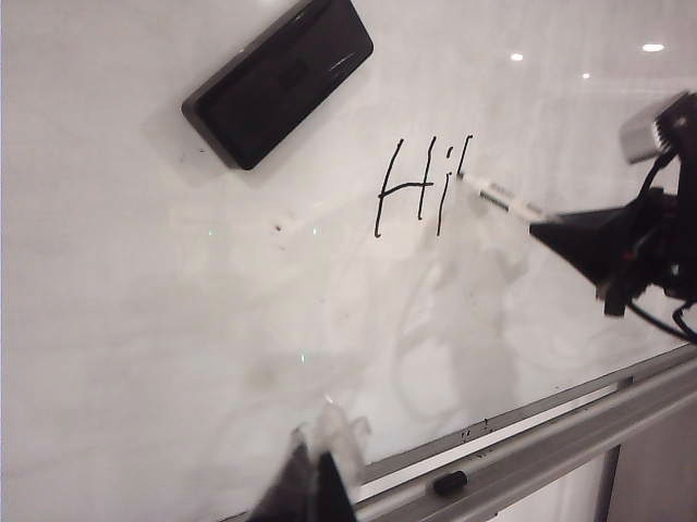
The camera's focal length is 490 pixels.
What move in the plane at right angles to the fingers makes the tool tip face the black eraser @ (257, 98) head-on (metres)? -> left by 0.052 m, up by 0.023 m
How far forward is the whiteboard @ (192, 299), measured from the fingertips along where the gripper points (metres)? -> 0.206 m
Relative to my fingertips, how far to the side is the marker (metres)? -> right by 0.124 m
Find the left/right offset of the whiteboard relative to the tips of the gripper. [metres] -> left by 0.101 m
